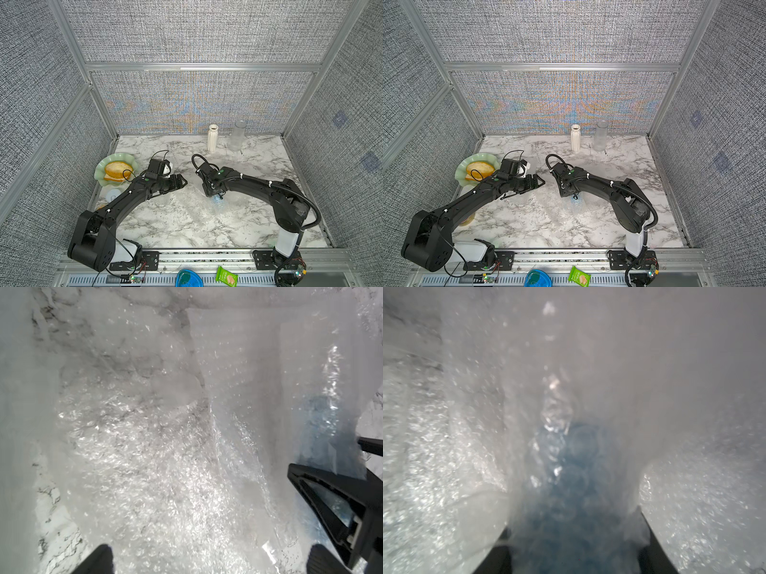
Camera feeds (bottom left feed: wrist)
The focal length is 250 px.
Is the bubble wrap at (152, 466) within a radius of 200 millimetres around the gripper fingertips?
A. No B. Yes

B

